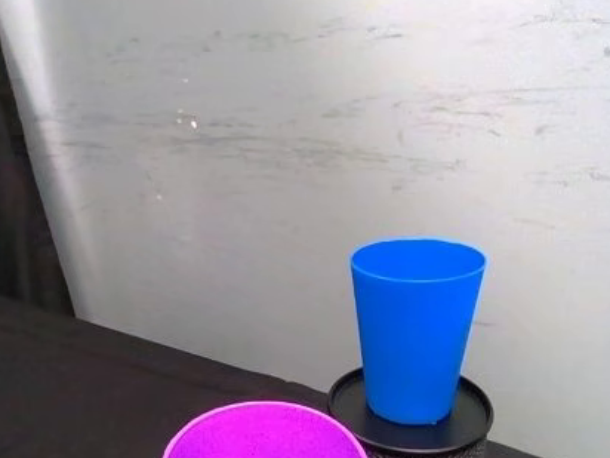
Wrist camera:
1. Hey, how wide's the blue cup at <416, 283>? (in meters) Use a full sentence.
The real width of the blue cup at <416, 283> is roughly 0.051 meters.
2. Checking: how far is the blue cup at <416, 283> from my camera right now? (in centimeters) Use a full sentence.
The depth of the blue cup at <416, 283> is 25.7 centimeters.
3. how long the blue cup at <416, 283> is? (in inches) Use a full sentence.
The maximum extent of the blue cup at <416, 283> is roughly 4.0 inches.
